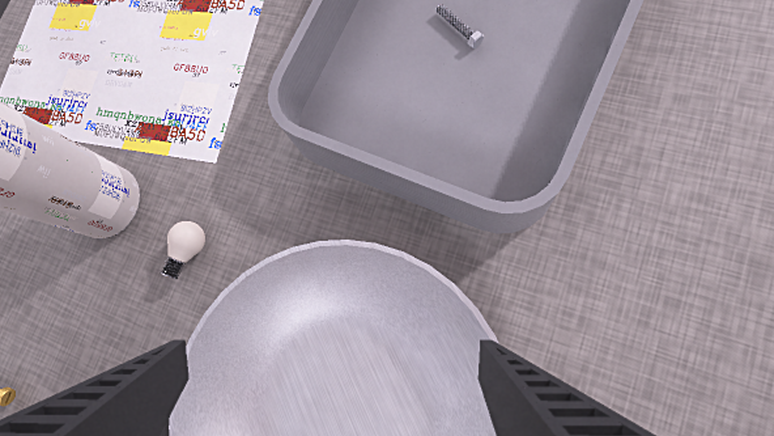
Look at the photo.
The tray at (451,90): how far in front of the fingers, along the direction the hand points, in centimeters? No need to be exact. Around 20cm.
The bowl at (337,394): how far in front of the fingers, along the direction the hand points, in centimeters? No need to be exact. Around 12cm.
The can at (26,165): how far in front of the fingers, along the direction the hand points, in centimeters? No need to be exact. Around 12cm.
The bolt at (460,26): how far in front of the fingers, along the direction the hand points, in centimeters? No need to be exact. Around 21cm.
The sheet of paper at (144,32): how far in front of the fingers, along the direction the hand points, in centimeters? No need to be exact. Around 27cm.
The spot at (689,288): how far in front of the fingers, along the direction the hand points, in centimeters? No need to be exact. Around 12cm.
